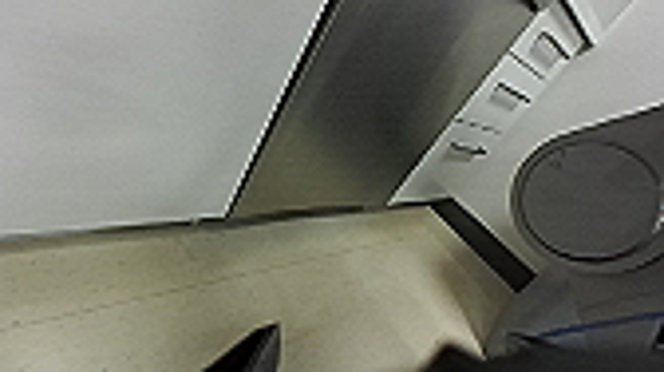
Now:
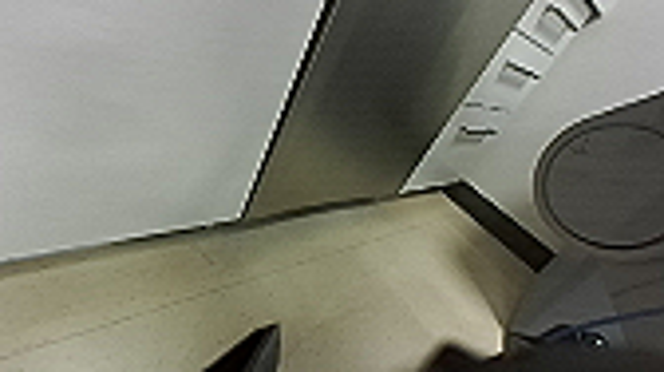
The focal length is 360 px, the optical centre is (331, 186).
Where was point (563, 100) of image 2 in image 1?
[552, 125]
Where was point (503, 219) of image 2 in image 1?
[489, 239]
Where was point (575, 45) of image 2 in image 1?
[566, 73]
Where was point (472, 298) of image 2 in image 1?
[452, 313]
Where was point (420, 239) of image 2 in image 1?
[405, 251]
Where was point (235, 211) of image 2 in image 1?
[222, 207]
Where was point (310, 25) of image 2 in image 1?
[306, 33]
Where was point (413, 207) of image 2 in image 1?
[400, 220]
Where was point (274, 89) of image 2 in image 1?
[268, 91]
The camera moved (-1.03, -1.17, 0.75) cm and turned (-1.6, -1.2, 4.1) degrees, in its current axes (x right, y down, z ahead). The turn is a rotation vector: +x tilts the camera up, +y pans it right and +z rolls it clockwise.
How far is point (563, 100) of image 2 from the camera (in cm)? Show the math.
In image 1: (552, 125)
Lens distortion: small
Corrected for the turn = (552, 125) rotated by (1.6, 1.2, -4.1) degrees = (558, 97)
Parallax in x = 558 − 563 = -5 px, too small to triangulate
Depth ≈ 137.4 cm
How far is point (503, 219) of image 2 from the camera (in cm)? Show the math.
In image 1: (489, 239)
Lens distortion: small
Corrected for the turn = (489, 239) rotated by (1.6, 1.2, -4.1) degrees = (501, 217)
Parallax in x = 501 − 503 = -2 px, too small to triangulate
Depth ≈ 158.1 cm
